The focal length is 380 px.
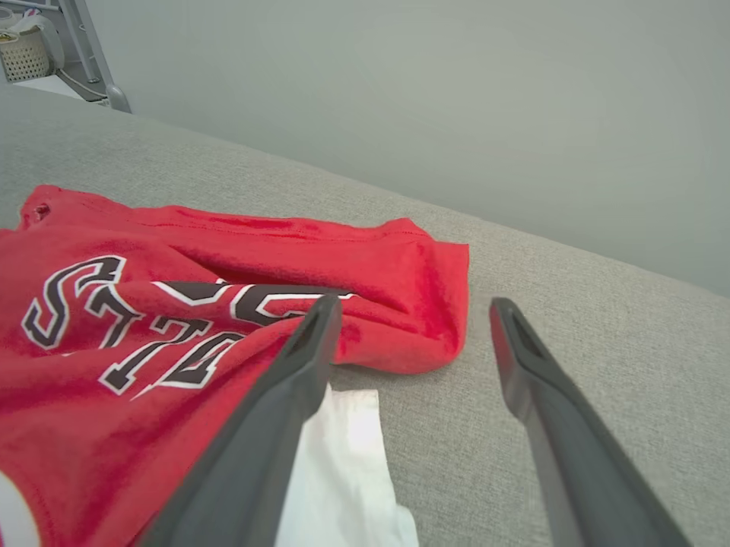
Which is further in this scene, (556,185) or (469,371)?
(556,185)

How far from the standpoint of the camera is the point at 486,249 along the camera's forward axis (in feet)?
1.023

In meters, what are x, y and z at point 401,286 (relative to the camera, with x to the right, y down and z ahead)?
(0.022, 0.008, 0.227)

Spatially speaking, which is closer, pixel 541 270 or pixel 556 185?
pixel 541 270

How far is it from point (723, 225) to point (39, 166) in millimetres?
700

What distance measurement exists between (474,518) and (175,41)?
2.266 ft

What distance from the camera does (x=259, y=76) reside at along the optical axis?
1.783 feet

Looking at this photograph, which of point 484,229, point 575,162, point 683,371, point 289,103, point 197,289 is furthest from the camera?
point 289,103

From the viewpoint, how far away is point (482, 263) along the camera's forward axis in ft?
0.973

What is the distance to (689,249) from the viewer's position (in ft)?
1.442

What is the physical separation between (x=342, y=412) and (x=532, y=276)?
192 mm

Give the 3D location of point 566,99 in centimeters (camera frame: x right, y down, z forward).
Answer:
(22.2, -19.3, 38.9)

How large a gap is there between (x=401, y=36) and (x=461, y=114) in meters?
0.112

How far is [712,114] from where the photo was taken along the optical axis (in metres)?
0.340

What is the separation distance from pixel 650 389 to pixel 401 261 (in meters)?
0.186

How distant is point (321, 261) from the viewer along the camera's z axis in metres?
0.234

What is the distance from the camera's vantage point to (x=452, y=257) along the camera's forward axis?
0.240m

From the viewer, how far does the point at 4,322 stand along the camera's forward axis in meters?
0.193

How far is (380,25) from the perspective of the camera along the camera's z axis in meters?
0.425

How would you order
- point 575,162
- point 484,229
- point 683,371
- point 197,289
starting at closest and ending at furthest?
point 197,289
point 683,371
point 484,229
point 575,162

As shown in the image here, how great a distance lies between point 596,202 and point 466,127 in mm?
192

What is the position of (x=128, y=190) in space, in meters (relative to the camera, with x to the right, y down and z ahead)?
(-0.180, -0.064, 0.300)
